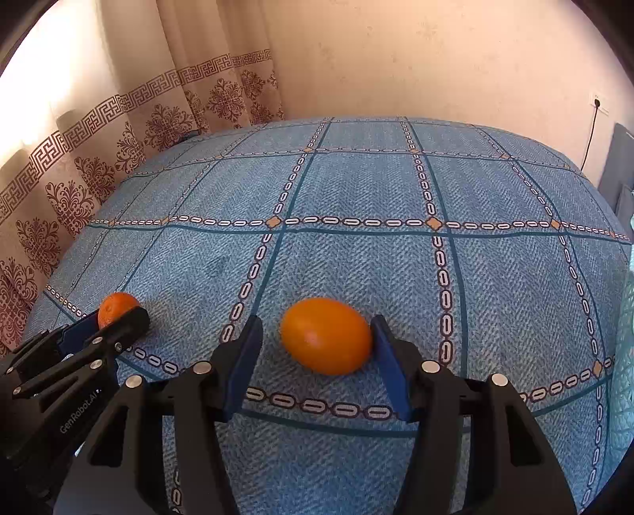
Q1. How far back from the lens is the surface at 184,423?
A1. 0.049m, roughly.

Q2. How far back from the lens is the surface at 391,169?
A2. 0.219m, roughly.

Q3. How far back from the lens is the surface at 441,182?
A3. 0.195m, roughly.

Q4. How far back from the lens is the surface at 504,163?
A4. 0.205m, roughly.

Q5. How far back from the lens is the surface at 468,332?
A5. 0.111m, roughly.

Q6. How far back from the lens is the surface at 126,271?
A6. 0.182m, roughly.

